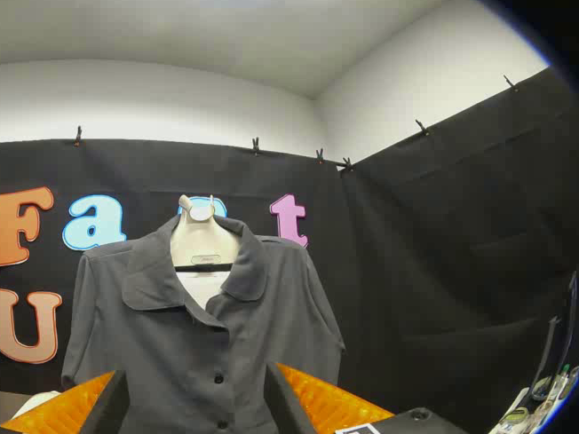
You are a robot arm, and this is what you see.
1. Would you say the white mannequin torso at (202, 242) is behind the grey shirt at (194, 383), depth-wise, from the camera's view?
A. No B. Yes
B
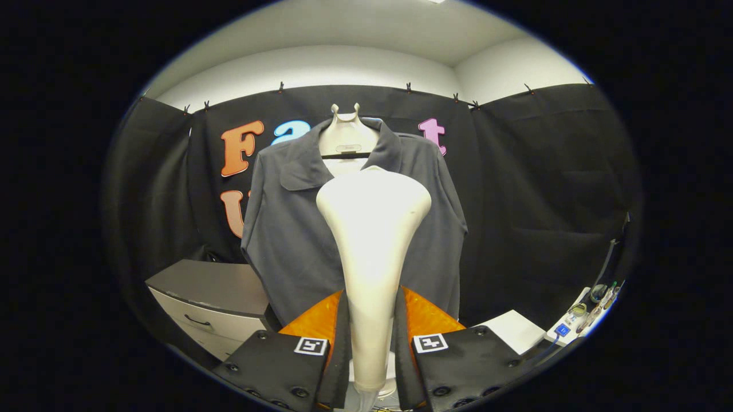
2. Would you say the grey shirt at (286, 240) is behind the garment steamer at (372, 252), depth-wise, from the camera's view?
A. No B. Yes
B
